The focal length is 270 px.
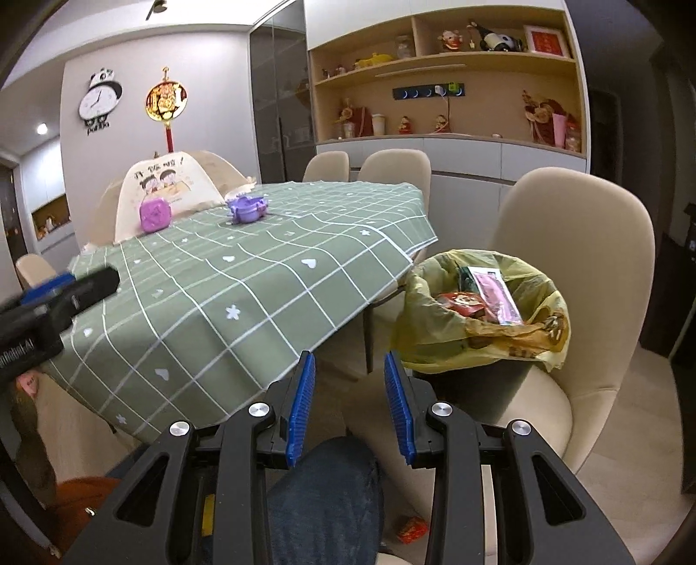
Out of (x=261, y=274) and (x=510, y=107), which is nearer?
(x=261, y=274)

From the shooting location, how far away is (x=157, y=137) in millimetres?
1503

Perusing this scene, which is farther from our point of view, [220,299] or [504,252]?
[504,252]

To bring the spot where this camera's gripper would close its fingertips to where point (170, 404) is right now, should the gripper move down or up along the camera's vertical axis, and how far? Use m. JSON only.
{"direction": "down", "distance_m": 0.075}

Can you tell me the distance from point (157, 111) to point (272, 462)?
249.3 centimetres

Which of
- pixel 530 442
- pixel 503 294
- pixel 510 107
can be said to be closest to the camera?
pixel 530 442

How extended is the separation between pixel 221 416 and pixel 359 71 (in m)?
1.783

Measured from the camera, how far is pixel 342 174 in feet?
4.517

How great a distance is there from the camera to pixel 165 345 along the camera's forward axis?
19.8cm

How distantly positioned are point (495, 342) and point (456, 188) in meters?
1.178

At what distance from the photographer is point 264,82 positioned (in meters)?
1.735

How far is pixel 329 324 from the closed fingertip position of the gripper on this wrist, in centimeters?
14.4

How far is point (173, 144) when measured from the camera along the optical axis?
162.3 centimetres

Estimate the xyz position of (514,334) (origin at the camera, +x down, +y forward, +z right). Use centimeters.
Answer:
(4.2, 23.1, 16.6)

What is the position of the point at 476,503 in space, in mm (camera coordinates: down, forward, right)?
(47, 40, 28)

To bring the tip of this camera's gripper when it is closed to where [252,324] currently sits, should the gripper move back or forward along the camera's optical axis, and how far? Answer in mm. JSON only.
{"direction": "forward", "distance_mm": 103}

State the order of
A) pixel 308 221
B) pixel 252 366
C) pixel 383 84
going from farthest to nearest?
pixel 383 84 > pixel 308 221 > pixel 252 366

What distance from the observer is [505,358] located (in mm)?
233

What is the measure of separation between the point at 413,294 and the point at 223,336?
0.714ft

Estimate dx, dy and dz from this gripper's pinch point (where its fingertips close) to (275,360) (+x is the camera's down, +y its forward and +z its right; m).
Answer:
(0.026, 0.102, -0.067)

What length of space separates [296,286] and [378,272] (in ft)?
0.334

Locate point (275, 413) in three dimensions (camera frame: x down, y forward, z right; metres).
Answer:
(0.040, 0.079, -0.024)

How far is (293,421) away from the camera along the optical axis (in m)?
0.075

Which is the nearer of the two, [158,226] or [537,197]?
[537,197]

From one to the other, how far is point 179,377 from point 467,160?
135.3 centimetres

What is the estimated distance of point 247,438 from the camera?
0.063 meters

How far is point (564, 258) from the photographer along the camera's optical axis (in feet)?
1.341
